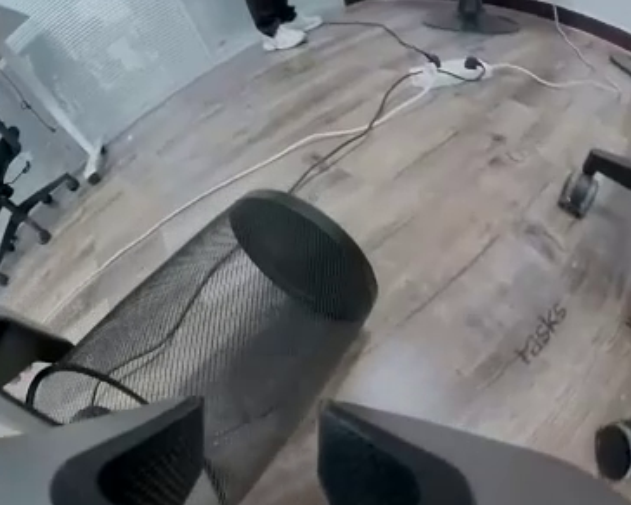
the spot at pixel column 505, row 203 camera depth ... 39.4 centimeters
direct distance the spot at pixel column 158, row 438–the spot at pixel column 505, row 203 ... 50.7 centimeters
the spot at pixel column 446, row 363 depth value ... 28.8 centimeters
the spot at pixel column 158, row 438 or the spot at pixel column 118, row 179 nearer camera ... The spot at pixel column 158, row 438
